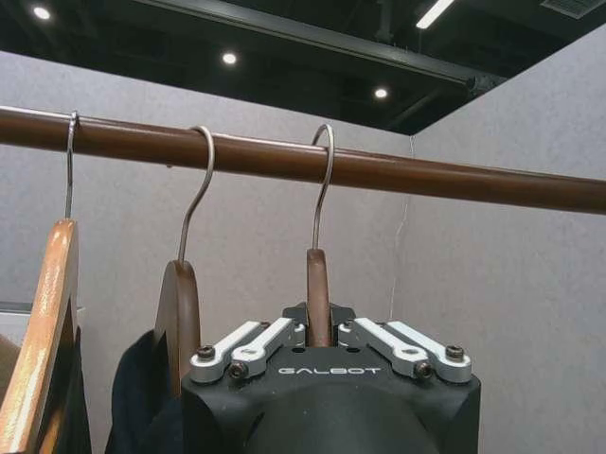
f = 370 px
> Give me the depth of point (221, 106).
1235mm
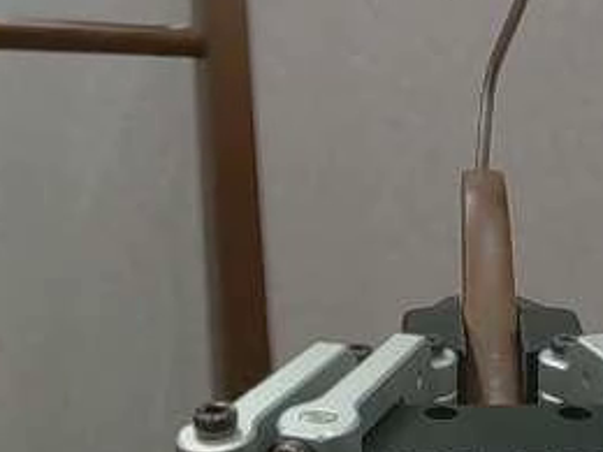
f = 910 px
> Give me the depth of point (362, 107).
1927mm
